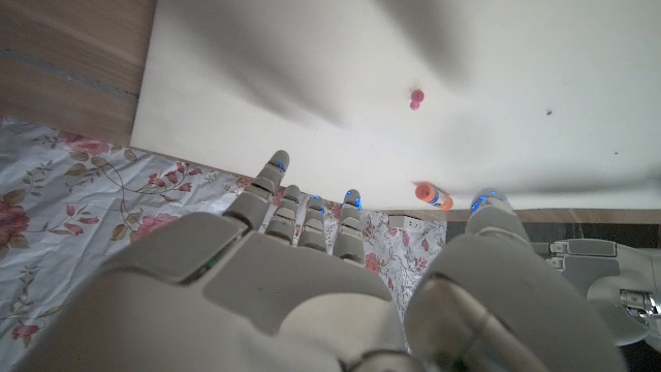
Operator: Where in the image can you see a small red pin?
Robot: (416, 97)
